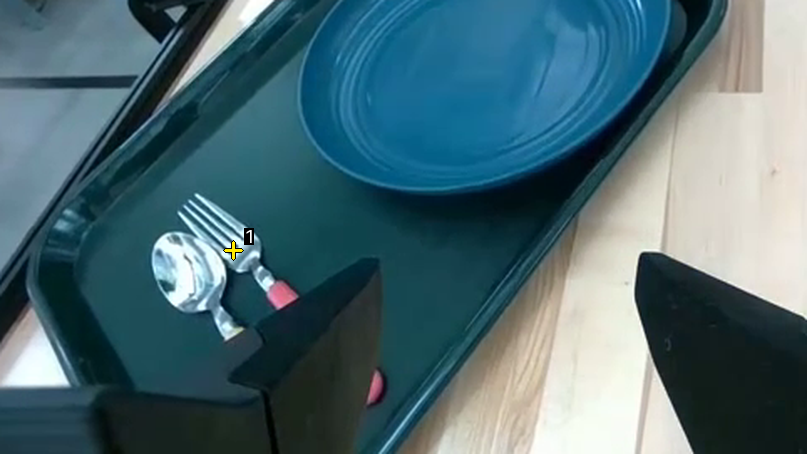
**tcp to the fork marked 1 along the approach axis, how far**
22.5 centimeters

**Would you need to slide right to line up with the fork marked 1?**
No

